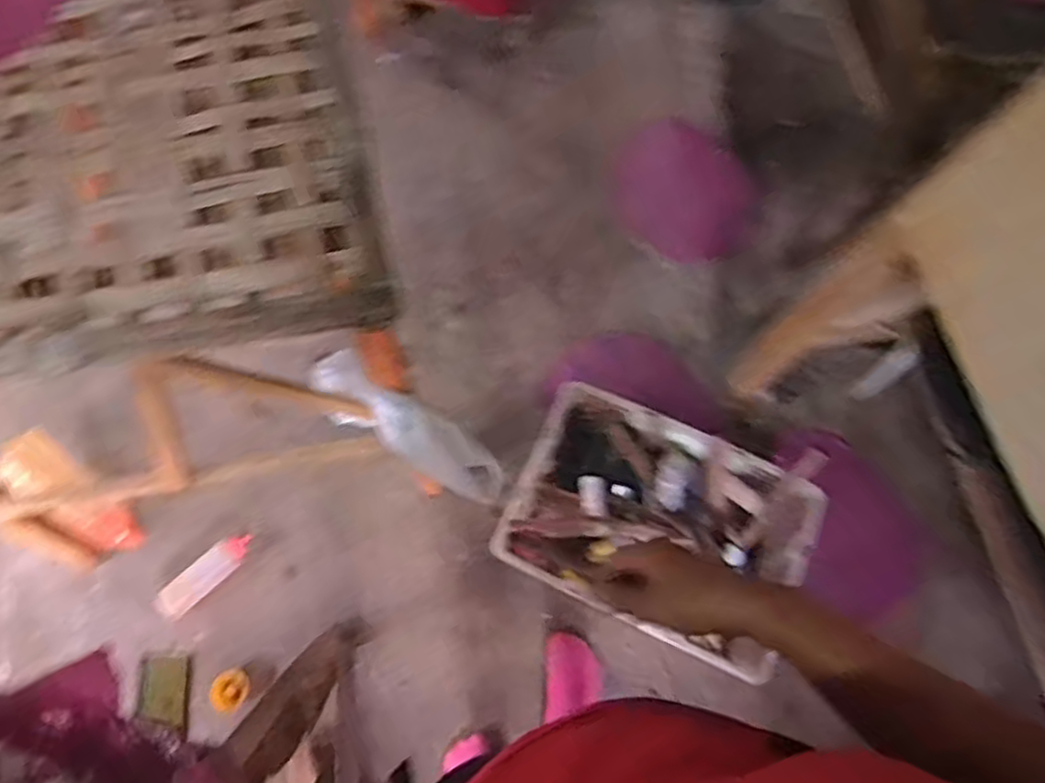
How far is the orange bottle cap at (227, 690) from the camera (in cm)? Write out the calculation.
Endpoints: (230, 668), (230, 713)
Physical size ≈ 8.1 cm
Apparent size = 713 - 668 = 45 px
Focal length ≈ 730 px
Distance = focal length × physical size / apparent size = 730 × 8.1 / 45 = 131.4 cm
